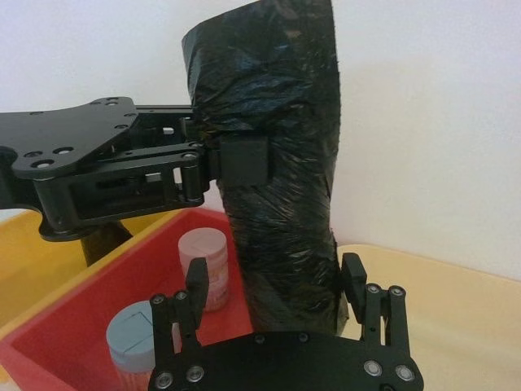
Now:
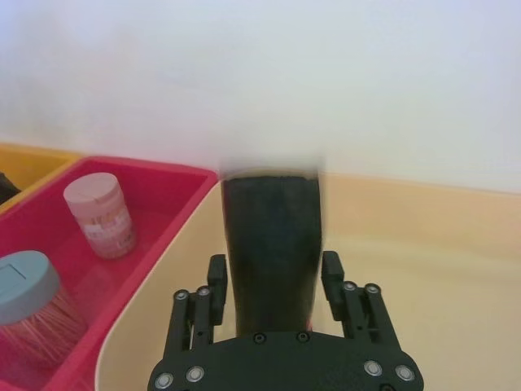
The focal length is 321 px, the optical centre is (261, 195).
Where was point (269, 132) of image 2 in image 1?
[379, 212]
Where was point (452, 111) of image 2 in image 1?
out of view
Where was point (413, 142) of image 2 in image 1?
out of view
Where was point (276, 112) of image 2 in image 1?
[390, 195]
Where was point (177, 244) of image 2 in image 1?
hidden
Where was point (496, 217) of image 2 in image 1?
out of view
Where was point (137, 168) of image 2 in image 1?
hidden
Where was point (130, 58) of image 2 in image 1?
hidden
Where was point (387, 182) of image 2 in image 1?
[504, 281]
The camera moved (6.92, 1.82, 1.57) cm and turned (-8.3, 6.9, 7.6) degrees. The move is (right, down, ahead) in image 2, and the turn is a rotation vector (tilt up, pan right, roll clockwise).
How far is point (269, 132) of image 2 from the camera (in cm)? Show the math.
Match in image 1: (379, 212)
Lens distortion: small
Corrected for the turn = (379, 212) rotated by (8.3, -6.9, -7.6) degrees = (336, 153)
Parallax in x = 336 - 269 = 67 px
Pixels from centre = 336 - 261 = 75 px
Depth = (focal length × move right - pixels from centre × move ahead) / parallax = (321 × 6.92 - 75 × 1.57) / 67 = (2221.32 - 117.75) / 67 = 2103.57 / 67 = 31.4 cm
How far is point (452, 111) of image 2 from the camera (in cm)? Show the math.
Match in image 1: out of view, so can't triangulate
Depth by eye ≈ 25.4 cm
